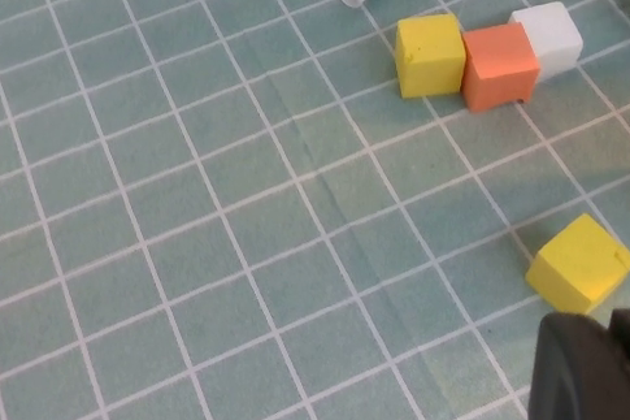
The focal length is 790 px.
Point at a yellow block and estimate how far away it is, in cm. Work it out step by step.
Position in the image: (583, 264)
Opposite edges: (546, 301), (611, 236)
Apparent span = √((611 − 546)² + (301 − 236)²) = 92 px
Real span ≈ 4.7 cm
Depth = focal length × real span / apparent span = 790 × 4.7 / 92 = 40.4 cm
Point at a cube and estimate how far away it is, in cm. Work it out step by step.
Position in the image: (551, 31)
Opposite edges: (534, 7), (567, 71)
Apparent span = √((567 − 534)² + (71 − 7)²) = 72 px
Real span ≈ 4.3 cm
Depth = focal length × real span / apparent span = 790 × 4.3 / 72 = 47.2 cm
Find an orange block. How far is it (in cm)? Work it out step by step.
Position in the image: (503, 64)
Opposite edges: (490, 28), (505, 102)
Apparent span = √((505 − 490)² + (102 − 28)²) = 76 px
Real span ≈ 4.4 cm
Depth = focal length × real span / apparent span = 790 × 4.4 / 76 = 45.7 cm
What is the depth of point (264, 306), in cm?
42.0
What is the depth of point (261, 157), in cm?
46.5
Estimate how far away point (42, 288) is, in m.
0.43
